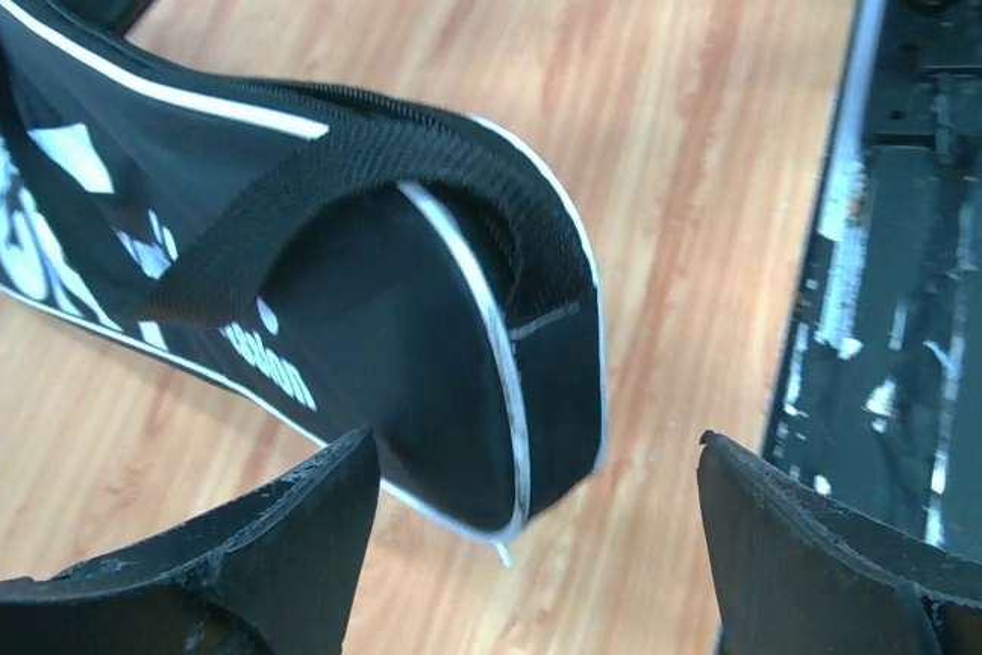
Does the left side of the frame lie nearer to the bag at pixel (312, 235) than the right side does? Answer: Yes
If the hand sits mid-frame, which side of it, right or left, has more room to spare because of the bag at pixel (312, 235)? Answer: Right
